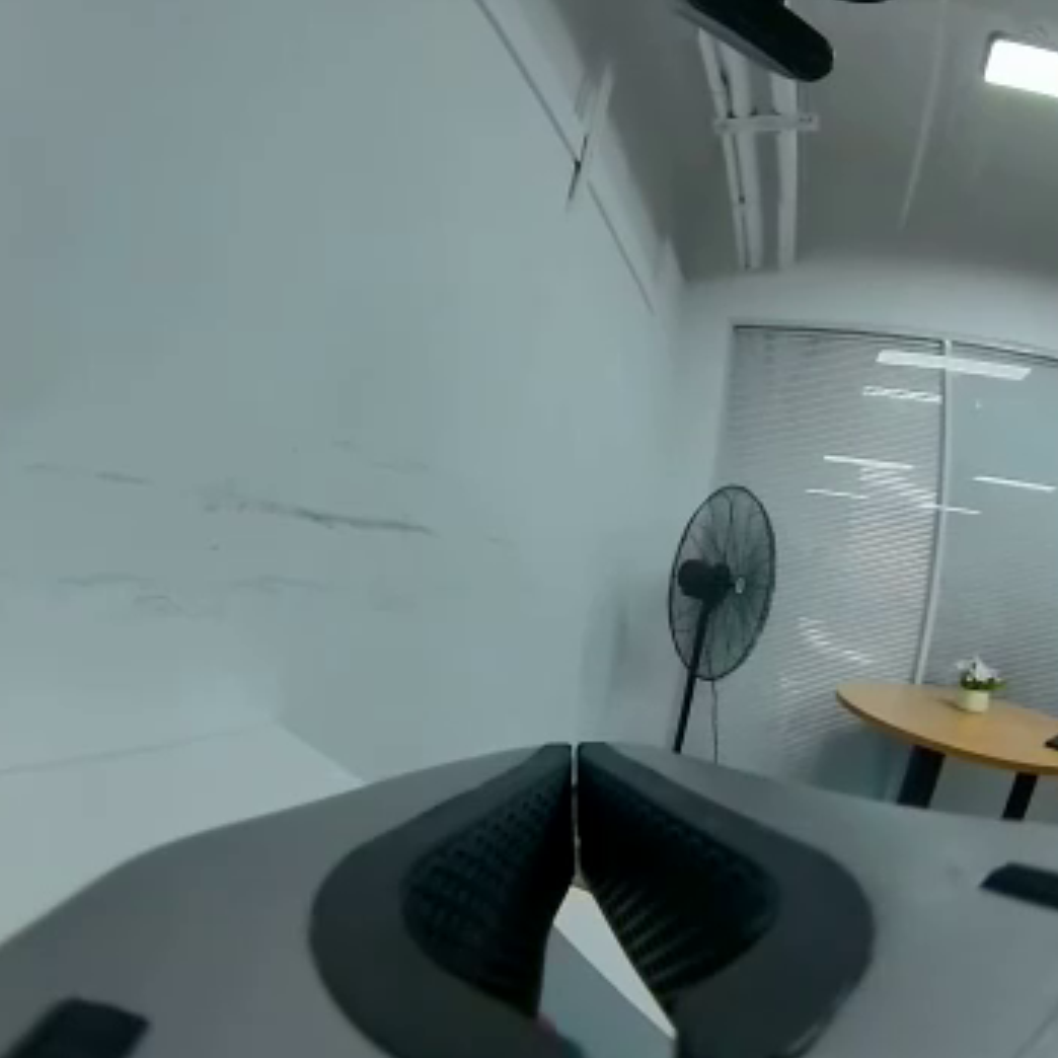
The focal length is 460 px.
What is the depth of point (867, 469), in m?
2.034
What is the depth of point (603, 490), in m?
1.666
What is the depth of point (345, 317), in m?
0.601
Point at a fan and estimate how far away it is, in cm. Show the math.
Position in the image: (728, 554)
Opposite edges: (671, 612), (760, 627)
Size in pixels = √((760 - 671)² + (627 - 612)²) = 90 px
Physical size ≈ 40.0 cm
Depth = focal length × physical size / size in pixels = 460 × 40.0 / 90 = 204.4 cm
